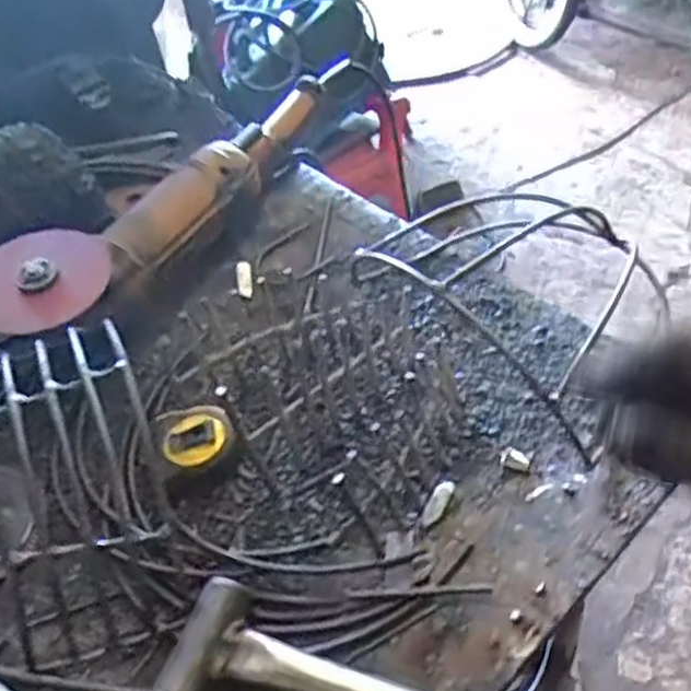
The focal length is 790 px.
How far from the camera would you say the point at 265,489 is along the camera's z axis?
54.4 centimetres

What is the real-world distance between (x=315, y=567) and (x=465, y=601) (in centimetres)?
9.5

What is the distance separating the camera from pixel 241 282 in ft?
2.248

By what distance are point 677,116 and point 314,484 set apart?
209.3 centimetres

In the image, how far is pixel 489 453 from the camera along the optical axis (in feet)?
1.759

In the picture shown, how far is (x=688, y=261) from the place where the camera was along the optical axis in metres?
1.874

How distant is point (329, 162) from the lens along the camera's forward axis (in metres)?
2.102

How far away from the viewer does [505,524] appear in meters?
0.494

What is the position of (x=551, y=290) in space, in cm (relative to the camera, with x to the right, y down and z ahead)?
(51.1, -13.6, 192.6)

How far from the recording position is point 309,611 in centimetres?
47.7

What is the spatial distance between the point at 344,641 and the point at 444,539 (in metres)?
0.089

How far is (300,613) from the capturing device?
477 mm

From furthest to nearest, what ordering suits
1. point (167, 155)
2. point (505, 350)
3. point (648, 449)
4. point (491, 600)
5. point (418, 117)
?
1. point (418, 117)
2. point (167, 155)
3. point (505, 350)
4. point (491, 600)
5. point (648, 449)

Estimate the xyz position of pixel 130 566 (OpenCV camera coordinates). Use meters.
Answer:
(-0.133, 0.138, 0.504)

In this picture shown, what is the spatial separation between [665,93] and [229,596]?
2343mm

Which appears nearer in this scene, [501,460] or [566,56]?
[501,460]

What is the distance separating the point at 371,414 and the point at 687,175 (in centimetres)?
182.3

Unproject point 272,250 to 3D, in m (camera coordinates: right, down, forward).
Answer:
(-0.062, -0.082, 0.703)

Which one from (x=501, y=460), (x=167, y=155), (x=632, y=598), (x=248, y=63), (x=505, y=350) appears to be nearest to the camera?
(x=501, y=460)

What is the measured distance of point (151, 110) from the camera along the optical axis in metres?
0.830

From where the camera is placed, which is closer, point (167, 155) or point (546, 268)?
point (167, 155)

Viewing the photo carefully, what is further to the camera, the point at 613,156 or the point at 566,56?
the point at 566,56

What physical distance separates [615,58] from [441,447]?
85.82 inches
